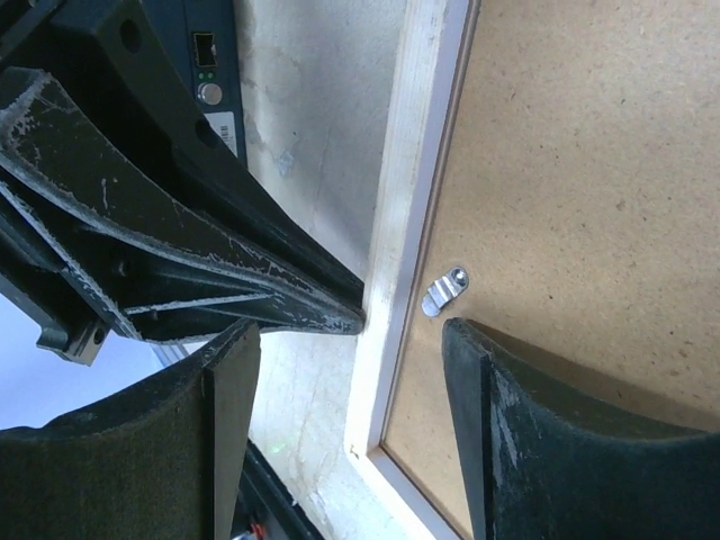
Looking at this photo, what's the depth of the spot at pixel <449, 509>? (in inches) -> approx. 7.1 in
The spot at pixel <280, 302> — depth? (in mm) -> approx. 164 mm
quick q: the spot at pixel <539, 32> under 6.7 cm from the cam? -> no
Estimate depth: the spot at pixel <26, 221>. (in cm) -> approx. 11.8 cm
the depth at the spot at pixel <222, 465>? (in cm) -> approx. 10.4 cm
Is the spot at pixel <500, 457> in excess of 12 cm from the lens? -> no
